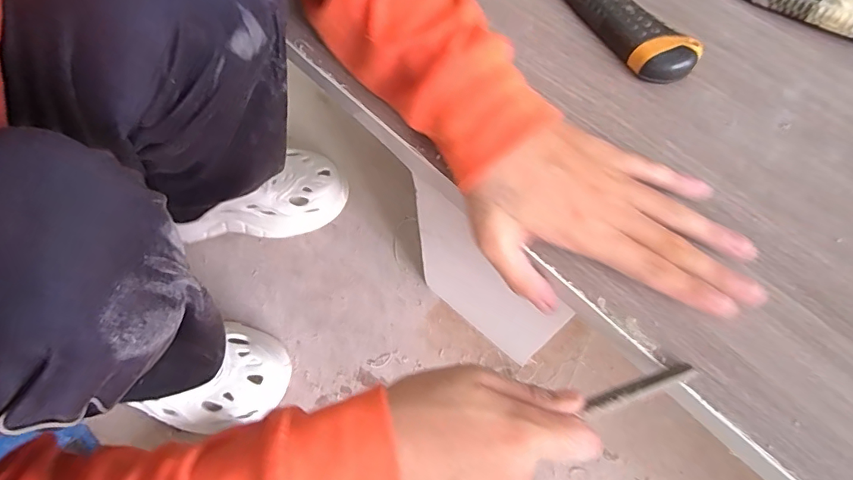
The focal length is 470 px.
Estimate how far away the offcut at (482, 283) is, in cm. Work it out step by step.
Edges: (413, 174), (571, 318)
Physical span: about 19.7 cm
Apparent span = sqrt((571 - 413)^2 + (318 - 174)^2) = 214 px
Distance from the camera = focal length * physical span / apparent span = 470 * 19.7 / 214 = 43.3 cm
